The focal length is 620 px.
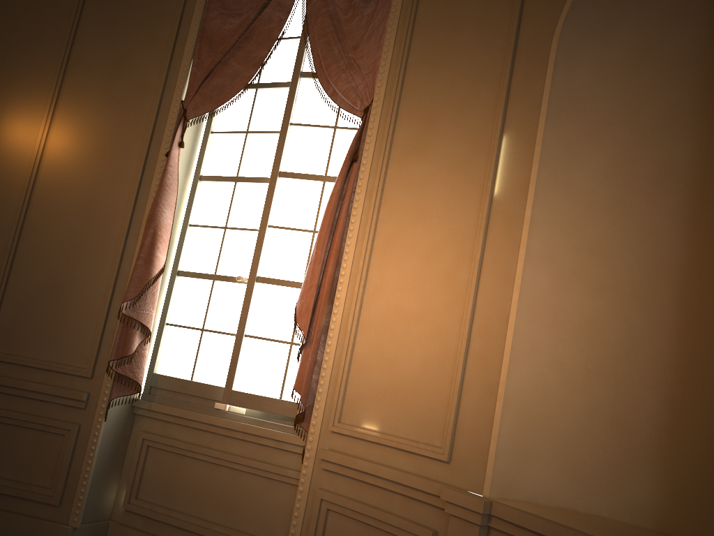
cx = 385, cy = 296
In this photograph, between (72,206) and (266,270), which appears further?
(72,206)

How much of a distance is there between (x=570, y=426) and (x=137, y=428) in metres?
2.59

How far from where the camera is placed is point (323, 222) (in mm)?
3100

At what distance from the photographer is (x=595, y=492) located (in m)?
2.29

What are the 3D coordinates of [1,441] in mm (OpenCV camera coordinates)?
(-2182, 823, 3516)

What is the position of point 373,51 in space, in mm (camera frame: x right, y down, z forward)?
(-65, -1314, 3315)

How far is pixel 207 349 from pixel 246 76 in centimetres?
163

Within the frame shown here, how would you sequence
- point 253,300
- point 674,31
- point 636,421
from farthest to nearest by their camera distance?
point 253,300 > point 674,31 > point 636,421

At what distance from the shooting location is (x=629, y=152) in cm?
250

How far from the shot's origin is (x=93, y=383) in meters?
3.52

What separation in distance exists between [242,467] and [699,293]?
2.40 m

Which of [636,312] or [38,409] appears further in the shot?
[38,409]

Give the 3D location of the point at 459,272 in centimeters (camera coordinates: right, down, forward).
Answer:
(31, -10, 262)

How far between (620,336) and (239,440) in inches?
82.7

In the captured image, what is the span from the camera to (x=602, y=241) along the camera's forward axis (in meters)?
2.45

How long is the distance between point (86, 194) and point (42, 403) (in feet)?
4.11

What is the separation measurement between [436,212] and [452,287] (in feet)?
1.25

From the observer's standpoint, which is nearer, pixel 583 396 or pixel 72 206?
pixel 583 396

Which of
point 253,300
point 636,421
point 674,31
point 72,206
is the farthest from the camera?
point 72,206

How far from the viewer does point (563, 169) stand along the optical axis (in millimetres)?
2477

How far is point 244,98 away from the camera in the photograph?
12.9ft

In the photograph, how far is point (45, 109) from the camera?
12.4 ft

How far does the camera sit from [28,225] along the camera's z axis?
12.2 feet
